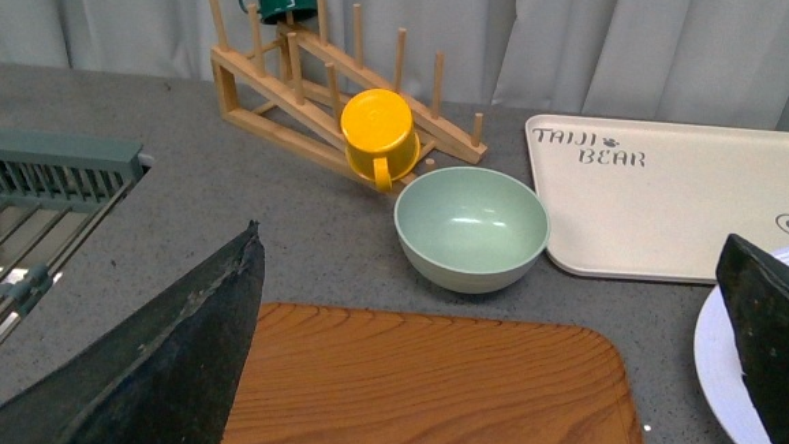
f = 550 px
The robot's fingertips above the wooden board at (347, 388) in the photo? yes
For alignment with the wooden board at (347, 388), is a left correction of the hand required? yes
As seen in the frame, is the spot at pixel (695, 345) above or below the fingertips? below
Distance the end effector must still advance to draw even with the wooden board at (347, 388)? around 6.6 in
